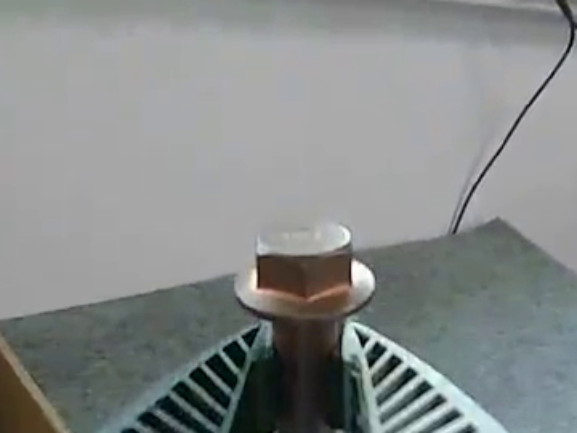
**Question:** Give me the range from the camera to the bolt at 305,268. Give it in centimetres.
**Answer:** around 10.4 centimetres

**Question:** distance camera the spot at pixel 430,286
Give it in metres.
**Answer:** around 0.618 metres

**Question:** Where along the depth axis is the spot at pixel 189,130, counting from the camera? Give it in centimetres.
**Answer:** around 48.9 centimetres

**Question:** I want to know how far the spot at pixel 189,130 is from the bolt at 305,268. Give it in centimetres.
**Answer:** around 39.6 centimetres

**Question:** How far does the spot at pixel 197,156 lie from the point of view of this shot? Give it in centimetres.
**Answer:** around 50.2 centimetres

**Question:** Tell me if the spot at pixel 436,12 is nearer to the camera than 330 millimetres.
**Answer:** no

